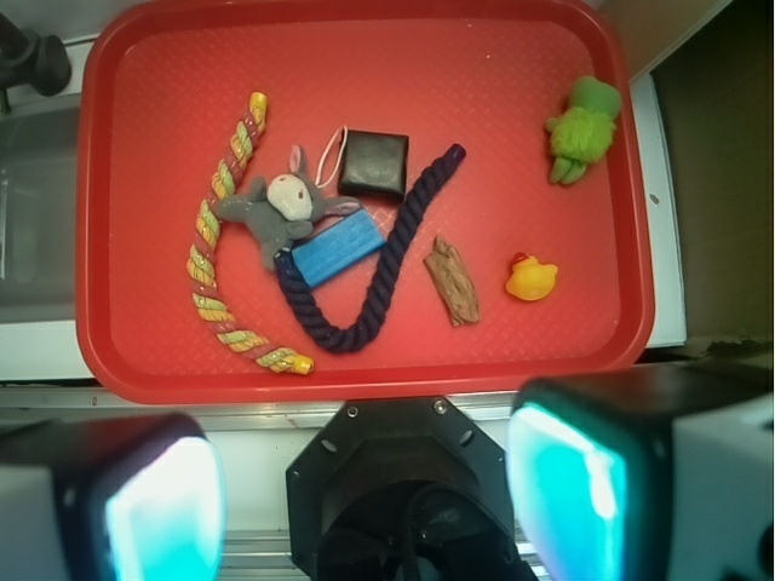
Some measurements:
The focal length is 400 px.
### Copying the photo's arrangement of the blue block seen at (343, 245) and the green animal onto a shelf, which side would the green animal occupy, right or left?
right

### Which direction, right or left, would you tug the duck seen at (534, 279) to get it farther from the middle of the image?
right

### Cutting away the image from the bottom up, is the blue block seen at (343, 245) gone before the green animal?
yes

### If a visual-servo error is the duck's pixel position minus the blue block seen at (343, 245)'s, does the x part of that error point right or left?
right

